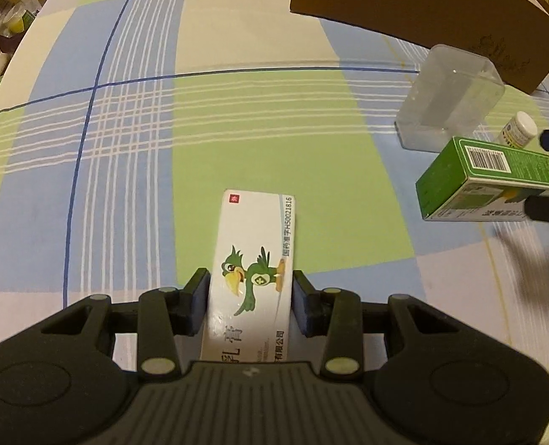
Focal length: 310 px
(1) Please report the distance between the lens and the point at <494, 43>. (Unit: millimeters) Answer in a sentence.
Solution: The point at <494, 43> appears at a camera distance of 251 mm.
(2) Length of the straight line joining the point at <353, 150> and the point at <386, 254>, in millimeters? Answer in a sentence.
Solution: The 3D distance between the point at <353, 150> and the point at <386, 254> comes to 80 mm.
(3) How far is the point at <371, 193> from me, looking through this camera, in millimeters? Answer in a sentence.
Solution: Seen from the camera, the point at <371, 193> lies at a depth of 209 mm.
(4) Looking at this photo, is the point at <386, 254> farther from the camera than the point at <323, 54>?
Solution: no
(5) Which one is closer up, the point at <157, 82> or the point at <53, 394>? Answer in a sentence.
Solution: Of the point at <157, 82> and the point at <53, 394>, the shallower in depth is the point at <53, 394>.
